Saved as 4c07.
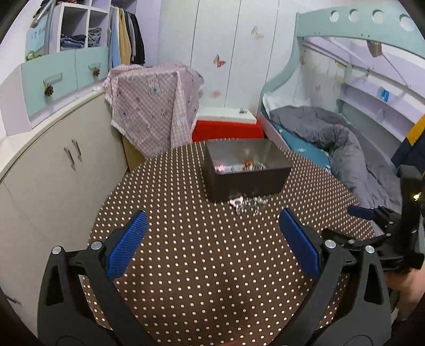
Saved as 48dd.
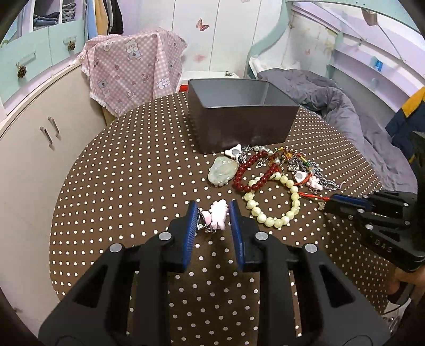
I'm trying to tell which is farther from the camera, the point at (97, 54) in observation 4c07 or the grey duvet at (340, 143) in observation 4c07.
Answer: I'd go with the grey duvet at (340, 143) in observation 4c07.
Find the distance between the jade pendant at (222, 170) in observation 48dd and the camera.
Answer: I'd say 0.185 m.
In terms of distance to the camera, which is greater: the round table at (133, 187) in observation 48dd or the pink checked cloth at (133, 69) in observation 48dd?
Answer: It would be the pink checked cloth.
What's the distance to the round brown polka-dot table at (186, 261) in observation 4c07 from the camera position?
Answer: The depth is 0.185 m.
